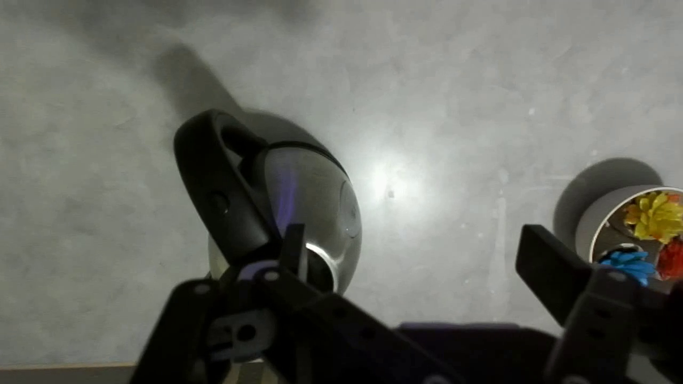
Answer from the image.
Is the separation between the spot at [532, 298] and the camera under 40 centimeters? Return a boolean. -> false
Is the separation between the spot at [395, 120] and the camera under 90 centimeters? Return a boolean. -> true
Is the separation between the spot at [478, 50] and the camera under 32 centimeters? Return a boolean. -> false
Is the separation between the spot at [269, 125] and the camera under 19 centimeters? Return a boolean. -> false
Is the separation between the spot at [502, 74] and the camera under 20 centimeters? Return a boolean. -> false
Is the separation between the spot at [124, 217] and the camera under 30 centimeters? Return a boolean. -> false
